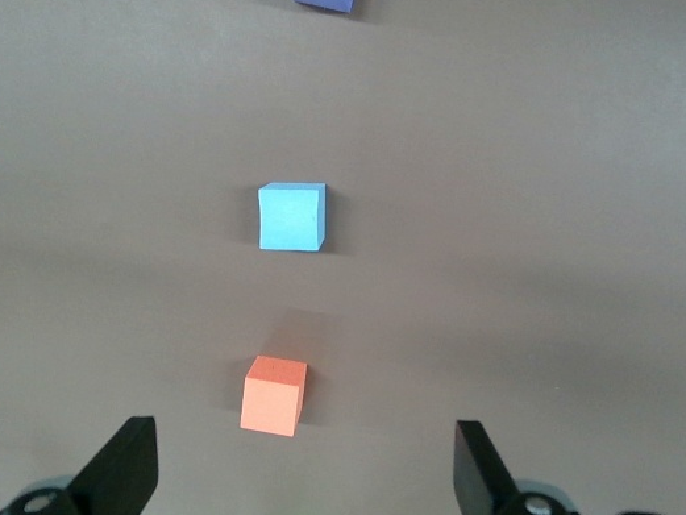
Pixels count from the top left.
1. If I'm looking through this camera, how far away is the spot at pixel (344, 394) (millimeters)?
616 mm.
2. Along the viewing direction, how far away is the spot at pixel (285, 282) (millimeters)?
585 mm.
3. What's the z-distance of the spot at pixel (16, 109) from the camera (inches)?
21.9 in.
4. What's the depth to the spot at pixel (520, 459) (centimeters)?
62.0 cm.
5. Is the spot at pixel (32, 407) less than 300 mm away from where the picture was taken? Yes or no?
No.
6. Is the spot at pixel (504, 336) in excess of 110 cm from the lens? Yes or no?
No.
